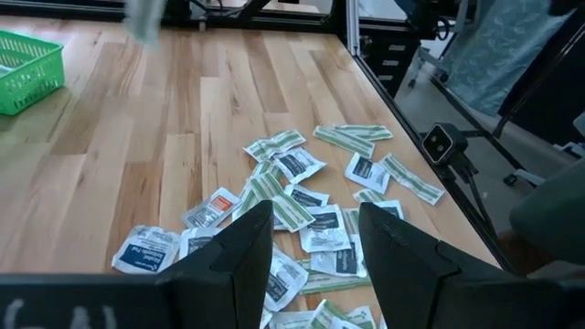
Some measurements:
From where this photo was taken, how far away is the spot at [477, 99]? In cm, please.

The camera is 223.2 cm from the spot at [477, 99].

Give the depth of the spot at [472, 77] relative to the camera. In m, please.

Around 2.250 m.

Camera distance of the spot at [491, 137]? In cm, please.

About 203.2 cm from the camera.

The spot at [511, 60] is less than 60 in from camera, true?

Nope.

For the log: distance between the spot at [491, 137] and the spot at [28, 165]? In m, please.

Around 2.390 m.

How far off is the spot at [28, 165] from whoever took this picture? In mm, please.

I'd say 324 mm.

